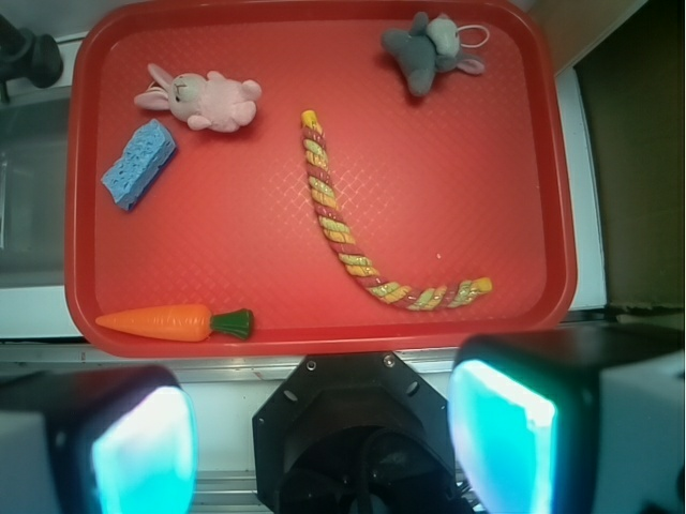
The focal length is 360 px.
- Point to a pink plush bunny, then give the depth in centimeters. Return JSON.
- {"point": [198, 100], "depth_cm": 27}
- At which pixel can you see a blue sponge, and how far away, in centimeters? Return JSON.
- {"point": [138, 164], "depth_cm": 27}
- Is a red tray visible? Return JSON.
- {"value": true}
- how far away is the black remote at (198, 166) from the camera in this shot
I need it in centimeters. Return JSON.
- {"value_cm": null}
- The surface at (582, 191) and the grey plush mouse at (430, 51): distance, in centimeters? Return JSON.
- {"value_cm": 18}
